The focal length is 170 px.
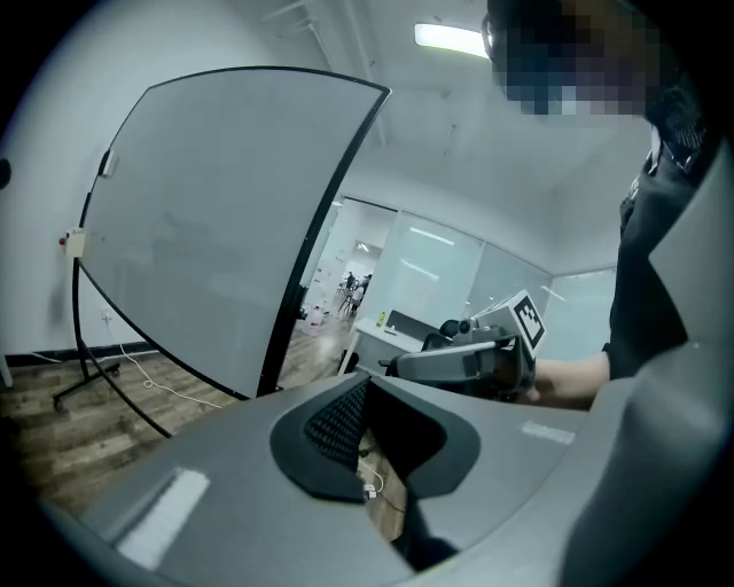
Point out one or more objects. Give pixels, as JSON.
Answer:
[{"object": "strip light", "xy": [453, 40]}, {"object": "wooden plank floor", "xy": [57, 441]}, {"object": "glass partition", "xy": [430, 276]}, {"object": "whiteboard", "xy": [219, 219]}, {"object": "white desk", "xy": [384, 331]}]

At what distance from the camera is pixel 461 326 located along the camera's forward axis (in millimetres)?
226

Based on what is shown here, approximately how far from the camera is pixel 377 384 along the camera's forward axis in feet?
0.305

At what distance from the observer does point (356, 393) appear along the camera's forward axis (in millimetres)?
89

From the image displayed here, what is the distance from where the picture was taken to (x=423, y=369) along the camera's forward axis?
0.515 ft

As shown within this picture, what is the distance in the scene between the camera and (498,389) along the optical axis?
15.2cm

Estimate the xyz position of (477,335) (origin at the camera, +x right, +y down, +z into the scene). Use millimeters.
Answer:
(139, 54, 194)

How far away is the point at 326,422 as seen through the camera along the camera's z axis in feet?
0.215

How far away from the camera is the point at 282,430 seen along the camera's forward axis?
0.047m

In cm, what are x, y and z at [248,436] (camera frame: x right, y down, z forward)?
(-3.8, 4.6, 4.0)

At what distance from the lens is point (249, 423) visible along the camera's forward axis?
1.80 inches

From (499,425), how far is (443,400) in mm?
30
